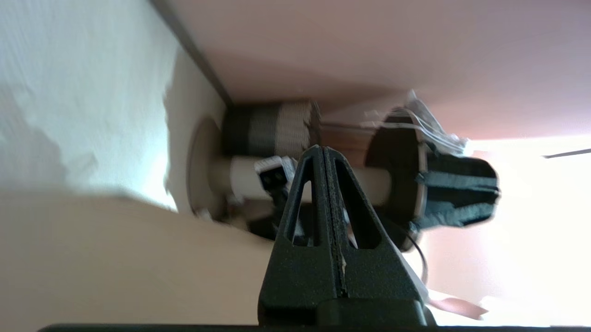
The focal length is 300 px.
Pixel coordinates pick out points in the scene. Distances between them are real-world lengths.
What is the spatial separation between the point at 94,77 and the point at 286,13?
40.5 centimetres

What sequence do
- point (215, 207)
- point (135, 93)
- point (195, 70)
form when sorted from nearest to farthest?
point (135, 93)
point (195, 70)
point (215, 207)

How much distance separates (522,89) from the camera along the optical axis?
99.7cm

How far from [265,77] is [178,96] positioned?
0.304 meters

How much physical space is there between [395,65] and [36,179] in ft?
2.825

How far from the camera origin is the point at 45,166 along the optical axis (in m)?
0.441

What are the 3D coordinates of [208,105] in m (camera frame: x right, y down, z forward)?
(-0.300, -0.225, 1.040)

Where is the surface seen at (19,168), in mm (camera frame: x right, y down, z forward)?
(-375, -2, 403)

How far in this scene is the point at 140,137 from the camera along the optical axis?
671 millimetres

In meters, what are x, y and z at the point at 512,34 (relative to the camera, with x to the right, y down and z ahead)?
(0.512, -0.321, 0.699)

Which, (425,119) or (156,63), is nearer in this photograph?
(156,63)

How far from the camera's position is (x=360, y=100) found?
116.7 centimetres

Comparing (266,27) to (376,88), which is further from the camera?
(376,88)

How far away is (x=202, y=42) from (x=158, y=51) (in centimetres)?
14.3

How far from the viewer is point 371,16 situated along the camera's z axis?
0.659m

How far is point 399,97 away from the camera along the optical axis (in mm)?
1117

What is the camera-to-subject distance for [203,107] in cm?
99.7

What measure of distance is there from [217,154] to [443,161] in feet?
2.659

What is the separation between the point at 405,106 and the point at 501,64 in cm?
29.1

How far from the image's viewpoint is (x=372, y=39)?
0.747 meters

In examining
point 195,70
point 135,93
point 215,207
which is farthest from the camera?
point 215,207

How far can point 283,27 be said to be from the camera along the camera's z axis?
2.350 ft

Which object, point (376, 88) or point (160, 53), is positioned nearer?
point (160, 53)
